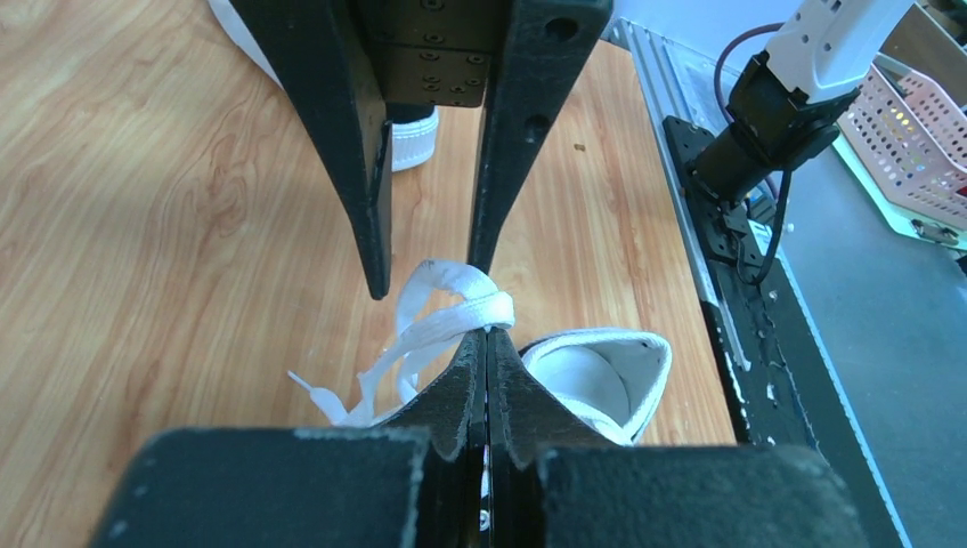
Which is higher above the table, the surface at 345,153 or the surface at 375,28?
The surface at 375,28
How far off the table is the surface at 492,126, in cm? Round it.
18 cm
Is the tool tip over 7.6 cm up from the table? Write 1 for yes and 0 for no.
1
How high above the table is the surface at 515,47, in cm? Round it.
20 cm
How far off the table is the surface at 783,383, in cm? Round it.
0 cm
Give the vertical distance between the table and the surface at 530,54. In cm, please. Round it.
20 cm
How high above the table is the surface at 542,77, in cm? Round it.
20 cm
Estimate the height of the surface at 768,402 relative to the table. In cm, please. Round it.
0 cm
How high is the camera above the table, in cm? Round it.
26 cm
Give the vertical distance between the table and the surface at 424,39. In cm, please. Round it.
18 cm
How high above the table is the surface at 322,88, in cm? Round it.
17 cm
